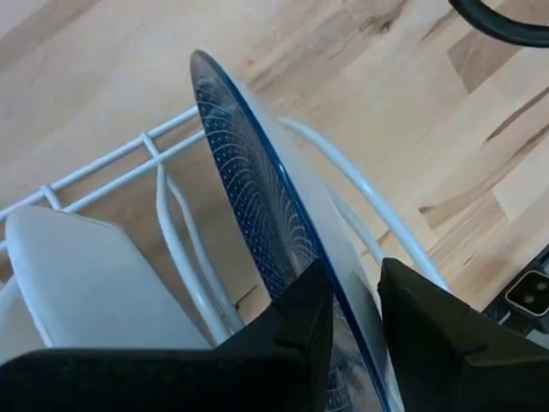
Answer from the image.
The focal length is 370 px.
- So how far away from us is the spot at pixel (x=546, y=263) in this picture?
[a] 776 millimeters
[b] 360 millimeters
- [b]
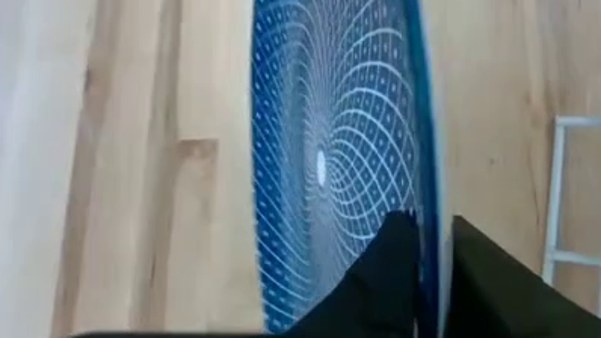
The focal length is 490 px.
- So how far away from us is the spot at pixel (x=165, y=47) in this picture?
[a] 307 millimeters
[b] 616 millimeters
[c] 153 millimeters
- [a]
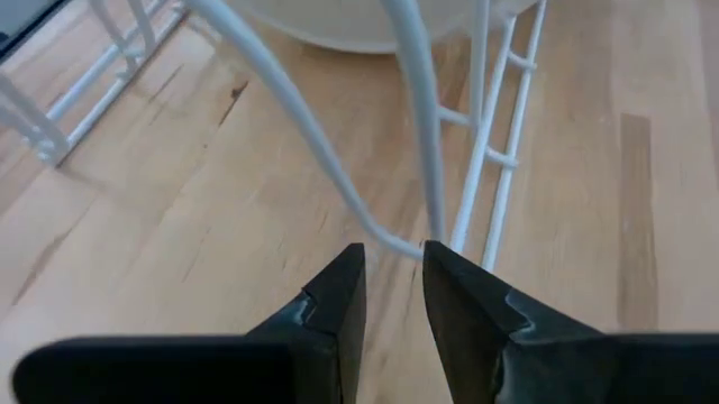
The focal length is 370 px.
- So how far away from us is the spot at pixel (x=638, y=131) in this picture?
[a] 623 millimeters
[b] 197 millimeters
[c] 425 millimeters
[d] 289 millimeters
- [b]
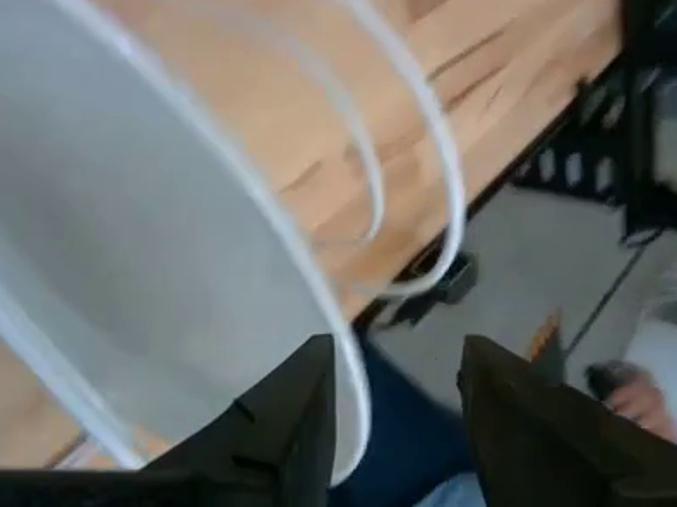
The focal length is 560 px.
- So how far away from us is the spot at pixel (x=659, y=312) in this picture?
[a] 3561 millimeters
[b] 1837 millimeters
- [a]
